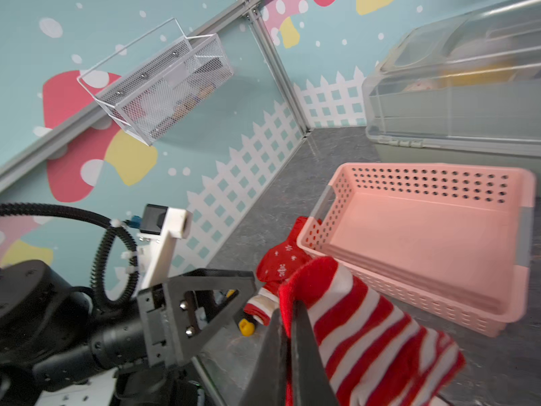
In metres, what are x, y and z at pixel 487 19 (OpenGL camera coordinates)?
(0.347, 0.273, -0.330)

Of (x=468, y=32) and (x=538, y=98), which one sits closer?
(x=538, y=98)

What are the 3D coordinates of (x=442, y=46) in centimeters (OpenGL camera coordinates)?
(28.2, 23.8, -34.5)

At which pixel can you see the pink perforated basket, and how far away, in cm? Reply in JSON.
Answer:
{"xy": [423, 172], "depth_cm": 39.3}

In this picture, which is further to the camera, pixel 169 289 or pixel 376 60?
pixel 376 60

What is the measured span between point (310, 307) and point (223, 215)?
673mm

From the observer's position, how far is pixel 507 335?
0.27 metres

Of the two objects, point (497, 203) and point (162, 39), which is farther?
point (162, 39)

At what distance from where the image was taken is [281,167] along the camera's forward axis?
820 millimetres

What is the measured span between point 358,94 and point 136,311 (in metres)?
0.72

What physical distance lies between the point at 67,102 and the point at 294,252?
0.55m

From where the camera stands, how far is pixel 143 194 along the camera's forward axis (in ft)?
1.96

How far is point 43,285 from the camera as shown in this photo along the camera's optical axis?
19.3 cm

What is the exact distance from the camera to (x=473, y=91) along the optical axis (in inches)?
11.51

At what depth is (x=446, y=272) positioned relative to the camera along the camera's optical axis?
13.17 inches

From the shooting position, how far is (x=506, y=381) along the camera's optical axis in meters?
0.24

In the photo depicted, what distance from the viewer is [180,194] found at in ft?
2.15

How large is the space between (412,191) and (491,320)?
0.815ft
